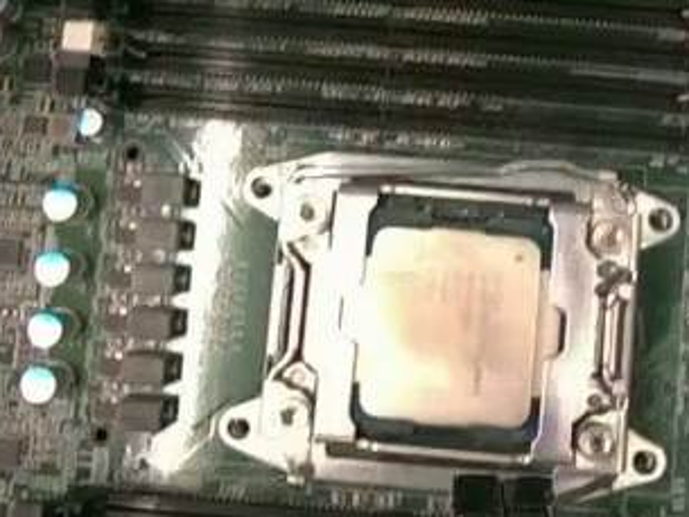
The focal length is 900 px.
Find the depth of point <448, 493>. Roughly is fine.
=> 209 mm
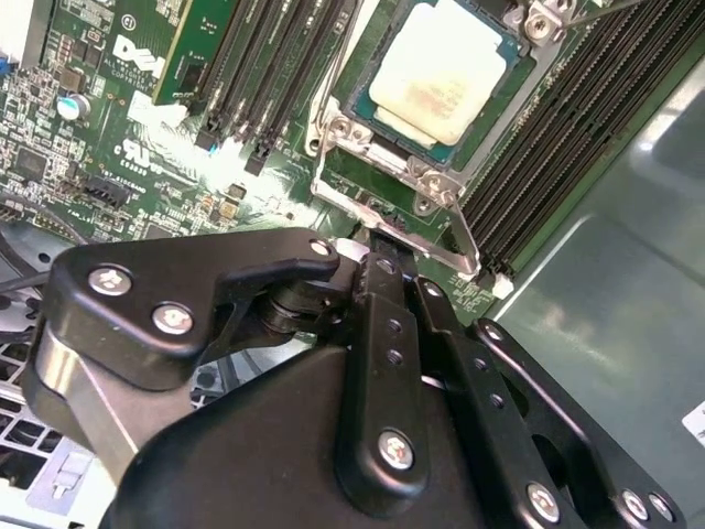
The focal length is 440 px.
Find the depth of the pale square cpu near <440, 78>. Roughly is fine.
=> 167 mm
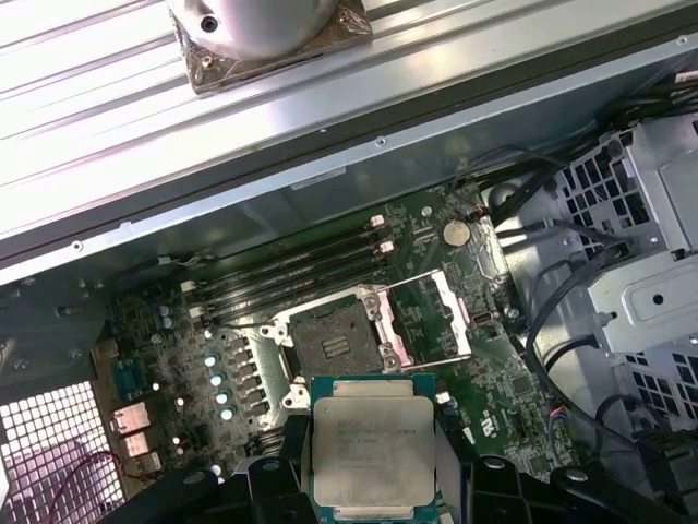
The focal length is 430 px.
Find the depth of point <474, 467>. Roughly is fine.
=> 112 mm
